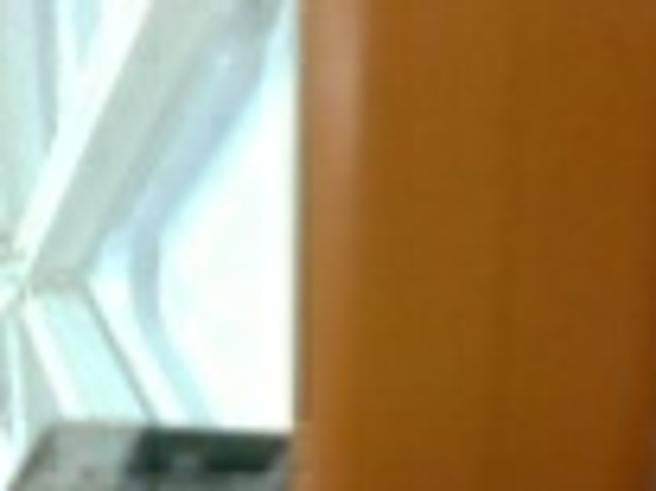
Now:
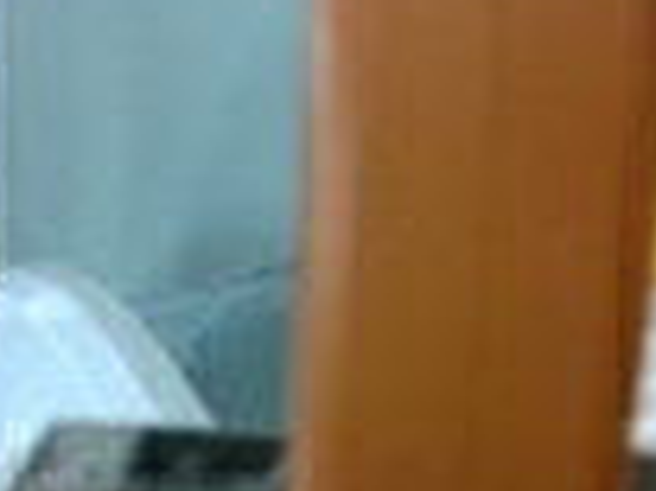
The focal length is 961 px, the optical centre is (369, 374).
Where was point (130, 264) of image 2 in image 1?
out of view
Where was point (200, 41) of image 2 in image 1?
out of view
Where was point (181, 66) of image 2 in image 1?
out of view
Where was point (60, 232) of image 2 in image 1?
out of view
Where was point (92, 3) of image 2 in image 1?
out of view
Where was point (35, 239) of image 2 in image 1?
out of view
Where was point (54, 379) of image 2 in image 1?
out of view
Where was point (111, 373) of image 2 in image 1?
out of view
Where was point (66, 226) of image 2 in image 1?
out of view
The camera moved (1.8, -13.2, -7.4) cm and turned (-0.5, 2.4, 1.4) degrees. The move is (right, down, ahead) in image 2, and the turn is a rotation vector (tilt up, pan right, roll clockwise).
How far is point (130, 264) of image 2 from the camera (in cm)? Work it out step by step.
Match in image 1: out of view, so can't triangulate
Depth by eye ≈ 39.2 cm
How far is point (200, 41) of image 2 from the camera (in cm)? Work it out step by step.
Match in image 1: out of view, so can't triangulate
Depth by eye ≈ 32.8 cm
